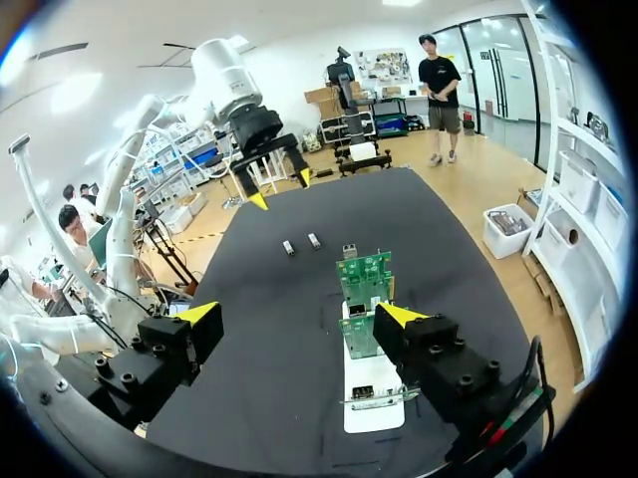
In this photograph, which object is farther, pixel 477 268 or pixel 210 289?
pixel 210 289

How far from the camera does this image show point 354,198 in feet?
2.032

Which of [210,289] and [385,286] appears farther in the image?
[210,289]

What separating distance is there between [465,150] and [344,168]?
1.947m

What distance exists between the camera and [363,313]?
0.567 ft

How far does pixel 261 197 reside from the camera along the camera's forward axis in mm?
370

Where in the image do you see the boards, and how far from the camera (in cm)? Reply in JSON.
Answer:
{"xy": [364, 284], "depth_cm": 25.5}

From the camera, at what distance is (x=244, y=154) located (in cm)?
35.5

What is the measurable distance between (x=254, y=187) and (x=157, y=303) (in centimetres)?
62.8

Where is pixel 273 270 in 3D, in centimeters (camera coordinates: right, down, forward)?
(-7.2, 8.8, 47.6)

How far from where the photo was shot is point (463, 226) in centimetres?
39.3

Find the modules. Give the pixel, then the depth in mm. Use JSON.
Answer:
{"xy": [287, 248], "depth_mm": 509}

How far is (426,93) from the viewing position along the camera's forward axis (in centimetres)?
300.1

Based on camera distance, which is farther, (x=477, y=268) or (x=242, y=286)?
(x=242, y=286)

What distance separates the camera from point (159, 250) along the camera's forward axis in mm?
1483

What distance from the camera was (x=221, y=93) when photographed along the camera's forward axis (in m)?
0.295

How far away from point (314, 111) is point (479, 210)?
3.136m

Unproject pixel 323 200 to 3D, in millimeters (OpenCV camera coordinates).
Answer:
(58, -99, 661)

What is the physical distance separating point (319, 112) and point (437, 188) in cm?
255.0
